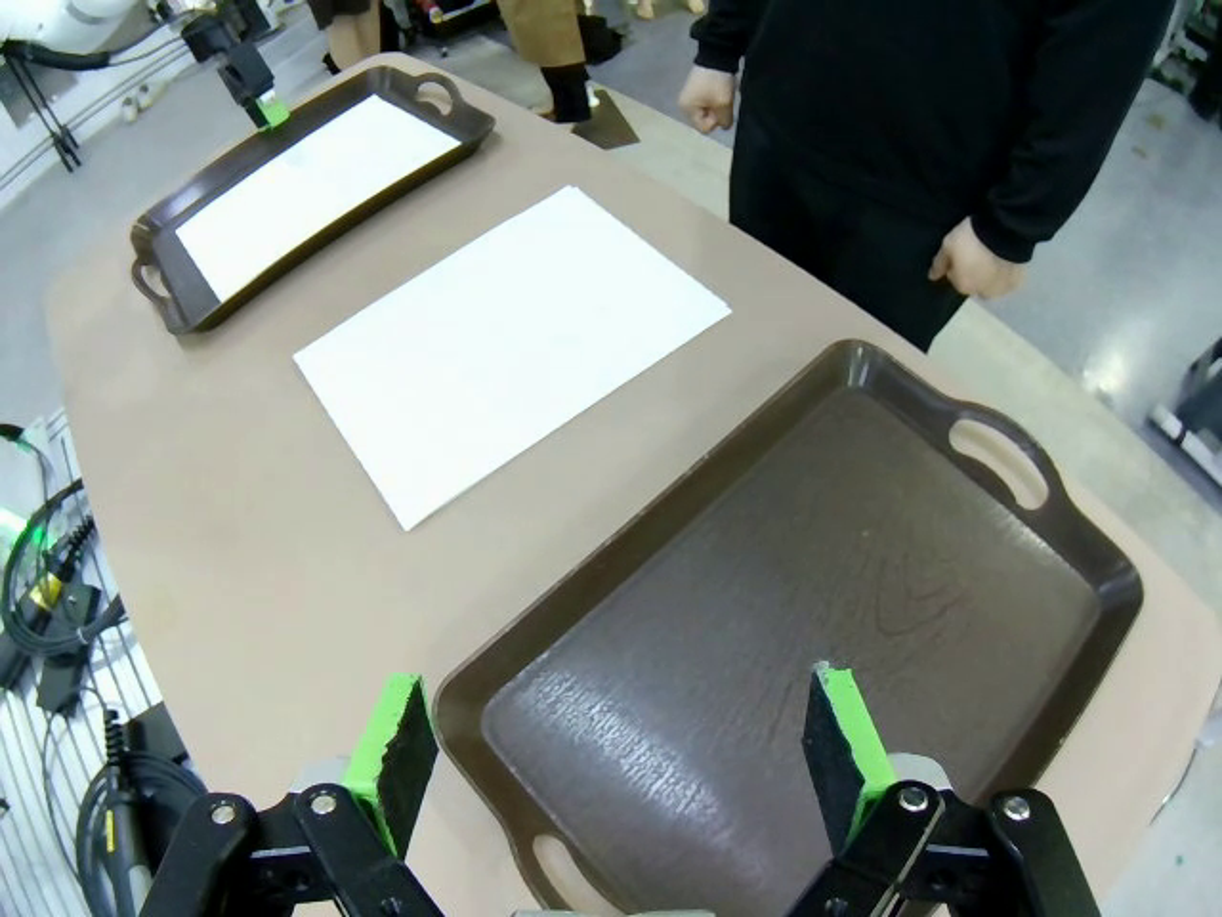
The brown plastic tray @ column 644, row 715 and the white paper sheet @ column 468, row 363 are 294 millimetres apart.
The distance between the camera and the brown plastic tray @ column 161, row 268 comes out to 631 millimetres.
